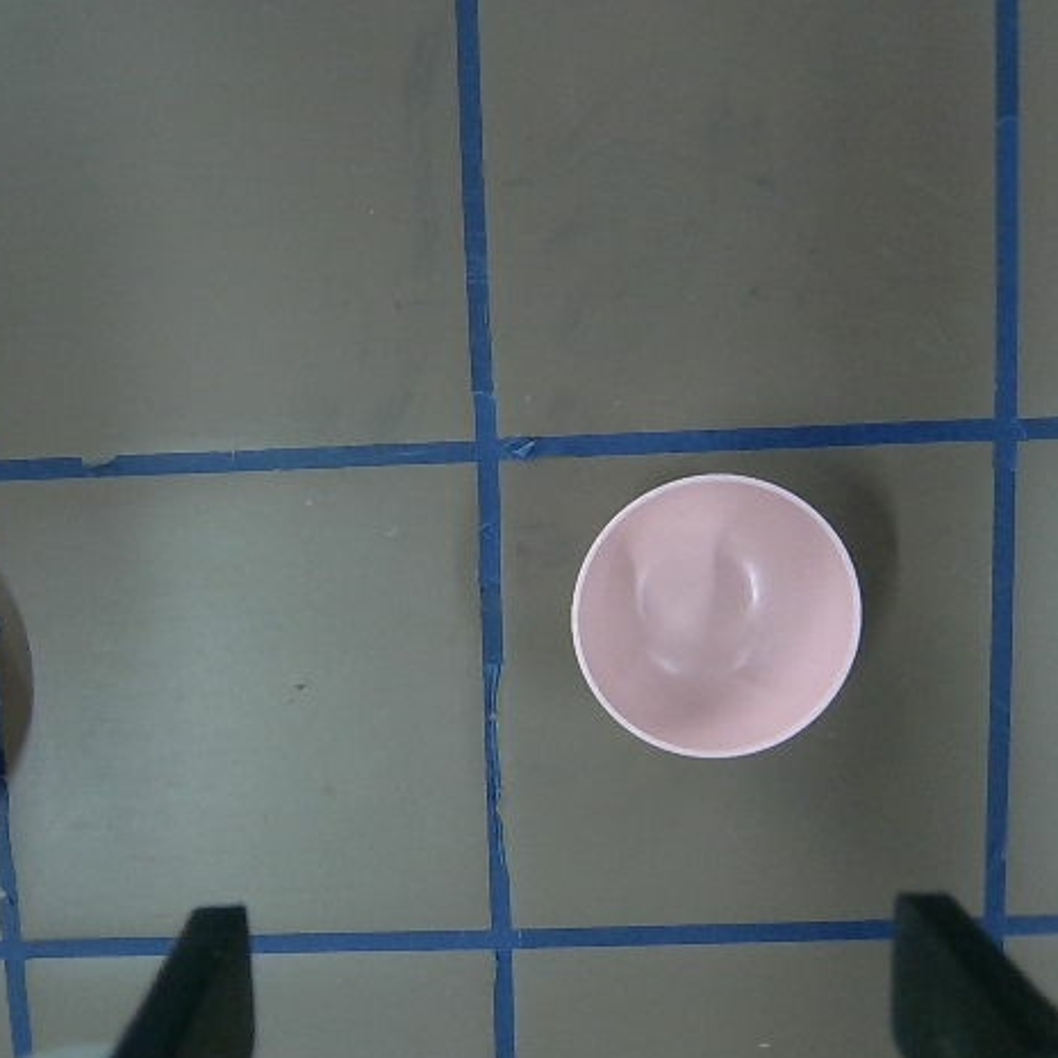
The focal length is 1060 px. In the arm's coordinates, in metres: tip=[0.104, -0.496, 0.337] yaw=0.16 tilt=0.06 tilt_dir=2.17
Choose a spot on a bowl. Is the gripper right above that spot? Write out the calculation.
Bowl: pixel (717, 597)
Spot straight below the gripper: (538, 631)
Gap right in the picture ≈ 0.082 m
Gap up in the picture ≈ 0.015 m
Picture right, in the arm's axes = (cos(yaw), sin(yaw)) = (cos(0.16), sin(0.16)) = (0.987, 0.159)
Picture up, in the arm's axes = (-sin(yaw), cos(yaw)) = (-0.159, 0.987)
Move = gap right × picture right + gap up × picture up = 0.082 × (0.987, 0.159) + 0.015 × (-0.159, 0.987) = (0.079, 0.028) m
Target = tip + move = (0.104, -0.496) + (0.079, 0.028) = (0.183, -0.468) m
Length of the move = √(0.079² + 0.028²) = 0.084 m
Lined up (within 0.02 m)? 0.084 ≥ 0.02, so no
